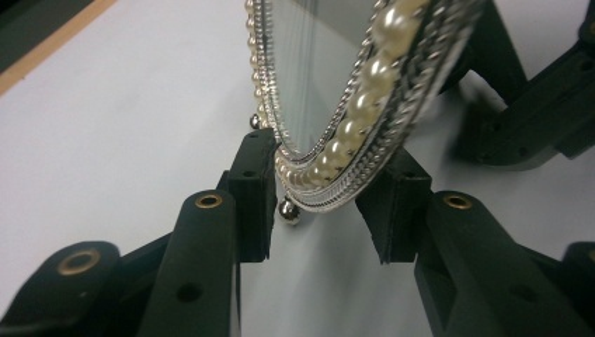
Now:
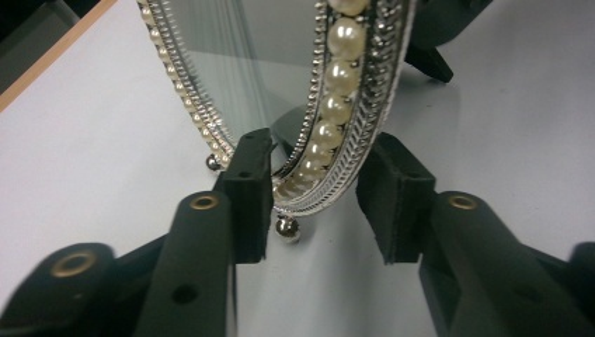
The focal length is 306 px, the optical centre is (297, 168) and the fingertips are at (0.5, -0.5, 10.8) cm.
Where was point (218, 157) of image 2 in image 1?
[260, 120]
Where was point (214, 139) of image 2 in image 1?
[262, 102]
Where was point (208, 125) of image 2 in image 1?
[262, 87]
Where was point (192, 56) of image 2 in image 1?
[273, 17]
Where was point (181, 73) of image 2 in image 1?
[258, 30]
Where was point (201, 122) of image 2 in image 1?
[258, 82]
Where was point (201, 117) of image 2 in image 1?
[259, 77]
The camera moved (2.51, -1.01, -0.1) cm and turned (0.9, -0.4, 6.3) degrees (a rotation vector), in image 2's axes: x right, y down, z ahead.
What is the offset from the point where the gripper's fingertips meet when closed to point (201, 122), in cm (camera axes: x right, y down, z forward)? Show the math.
Same point in image 1: (258, 82)
Lens distortion: small
Without the rotation = (258, 82) rotated by (-0.9, 0.4, -6.3) degrees = (251, 92)
Disparity in x = 251 - 201 = 50 px
Pixels from centre = 251 - 297 = -46 px
Depth = (focal length × move right - pixels from centre × move ahead) / disparity = (306 × 2.51 - (-46) × (-0.1)) / 50 = (768.06 - 4.6) / 50 = 763.46 / 50 = 15.3 cm
Right of the camera = (x - centre x) × depth / focal length = (201 - 297) × 15.3 / 306 = -4.8 cm
Down from the camera = (y - centre y) × depth / focal length = (122 - 168) × 15.3 / 306 = -2.3 cm
From the fingertips = (right, down, depth) - fingertips = (-4.8, -2.3, 15.3) - (0.5, -0.5, 10.8) = (-5.3, -1.8, 4.5) cm
Would the fingertips close on that exact spot? no
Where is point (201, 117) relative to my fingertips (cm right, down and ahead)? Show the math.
Same point in image 1: (259, 77)
Lens distortion: small
Without the rotation = (259, 77) rotated by (-0.9, 0.4, -6.3) degrees = (252, 87)
Disparity in x = 252 - 201 = 51 px
Pixels from centre = 252 - 297 = -45 px
Depth = (focal length × move right - pixels from centre × move ahead) / disparity = (306 × 2.51 - (-45) × (-0.1)) / 51 = (768.06 - 4.5) / 51 = 763.56 / 51 = 15.0 cm
Right of the camera = (x - centre x) × depth / focal length = (201 - 297) × 15.0 / 306 = -4.7 cm
Down from the camera = (y - centre y) × depth / focal length = (117 - 168) × 15.0 / 306 = -2.5 cm
From the fingertips = (right, down, depth) - fingertips = (-4.7, -2.5, 15.0) - (0.5, -0.5, 10.8) = (-5.2, -2.0, 4.2) cm
Would the fingertips close on that exact spot? no
